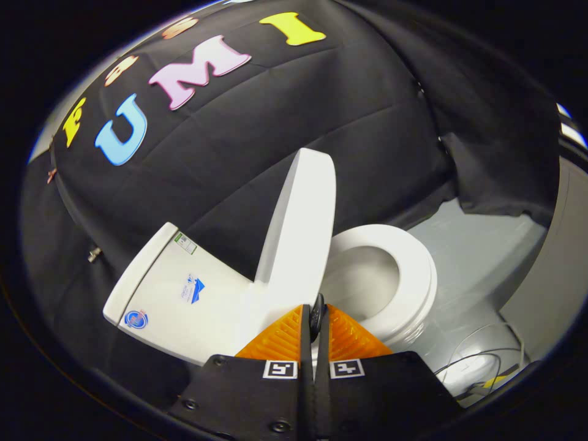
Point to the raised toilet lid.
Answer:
(299, 226)

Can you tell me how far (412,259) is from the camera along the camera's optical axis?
321 mm

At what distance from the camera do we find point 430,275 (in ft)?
0.904

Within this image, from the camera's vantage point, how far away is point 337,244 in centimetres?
48.0

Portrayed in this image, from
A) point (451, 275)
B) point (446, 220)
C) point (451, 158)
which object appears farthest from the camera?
point (446, 220)

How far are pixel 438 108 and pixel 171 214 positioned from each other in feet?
4.509

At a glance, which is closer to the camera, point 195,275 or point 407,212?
point 195,275

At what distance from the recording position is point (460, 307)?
516mm

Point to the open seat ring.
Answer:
[414,275]

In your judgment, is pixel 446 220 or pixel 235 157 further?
pixel 446 220

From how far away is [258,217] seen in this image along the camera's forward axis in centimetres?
84.1

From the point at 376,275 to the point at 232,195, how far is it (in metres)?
0.627

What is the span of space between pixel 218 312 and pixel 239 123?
2.302ft

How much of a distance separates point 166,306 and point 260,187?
0.601 meters

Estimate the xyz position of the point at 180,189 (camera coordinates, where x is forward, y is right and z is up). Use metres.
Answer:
(0.714, -0.477, 0.147)

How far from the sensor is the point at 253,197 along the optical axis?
79.2 cm

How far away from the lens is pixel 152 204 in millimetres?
715

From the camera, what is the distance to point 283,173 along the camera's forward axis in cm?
76.0

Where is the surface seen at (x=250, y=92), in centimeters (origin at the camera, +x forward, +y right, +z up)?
(56.6, -17.7, 54.4)

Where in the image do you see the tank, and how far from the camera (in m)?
(174, 294), 0.350 m
